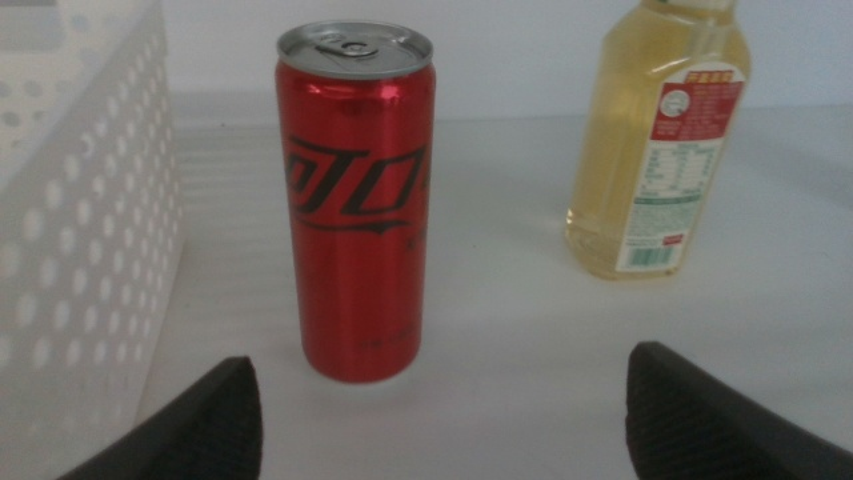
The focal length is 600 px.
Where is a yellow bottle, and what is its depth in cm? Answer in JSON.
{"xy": [661, 147], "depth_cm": 28.9}
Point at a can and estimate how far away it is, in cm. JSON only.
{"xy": [356, 200], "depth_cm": 21.3}
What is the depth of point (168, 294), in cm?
30.4
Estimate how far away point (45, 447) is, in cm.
16.3
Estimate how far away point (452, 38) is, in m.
0.484
